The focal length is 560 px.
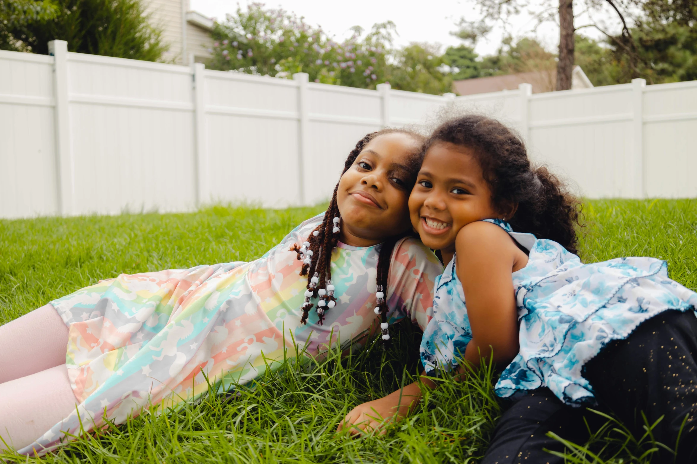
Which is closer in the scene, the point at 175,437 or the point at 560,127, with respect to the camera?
the point at 175,437

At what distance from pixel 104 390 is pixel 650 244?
247 cm

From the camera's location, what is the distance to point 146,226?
14.6ft

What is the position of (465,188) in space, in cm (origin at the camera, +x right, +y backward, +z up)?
(32, -152, 12)

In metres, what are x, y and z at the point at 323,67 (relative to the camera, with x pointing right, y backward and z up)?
(-0.61, -13.50, 3.99)

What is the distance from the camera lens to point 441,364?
1.60 metres

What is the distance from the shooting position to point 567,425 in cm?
126

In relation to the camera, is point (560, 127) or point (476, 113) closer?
point (476, 113)

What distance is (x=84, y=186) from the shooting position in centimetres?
654

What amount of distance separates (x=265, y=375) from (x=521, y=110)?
9350mm

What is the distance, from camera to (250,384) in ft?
5.84

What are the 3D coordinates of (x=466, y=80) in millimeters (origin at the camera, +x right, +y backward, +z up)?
(6304, -29875, 8120)

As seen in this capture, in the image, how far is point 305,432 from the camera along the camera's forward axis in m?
1.45

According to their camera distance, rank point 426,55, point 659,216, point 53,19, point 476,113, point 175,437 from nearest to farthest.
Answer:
point 175,437
point 476,113
point 659,216
point 53,19
point 426,55

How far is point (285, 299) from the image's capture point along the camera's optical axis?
1.86m

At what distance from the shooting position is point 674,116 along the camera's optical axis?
28.1ft

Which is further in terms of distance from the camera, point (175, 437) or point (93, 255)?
point (93, 255)

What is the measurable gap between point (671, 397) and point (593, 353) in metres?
0.17

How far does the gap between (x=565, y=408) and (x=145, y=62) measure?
687 cm

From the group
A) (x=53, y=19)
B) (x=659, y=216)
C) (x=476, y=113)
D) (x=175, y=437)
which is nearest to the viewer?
(x=175, y=437)

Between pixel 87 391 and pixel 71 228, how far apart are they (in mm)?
3208

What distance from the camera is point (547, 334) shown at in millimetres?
1316

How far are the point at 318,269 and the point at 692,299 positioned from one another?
1.04 metres
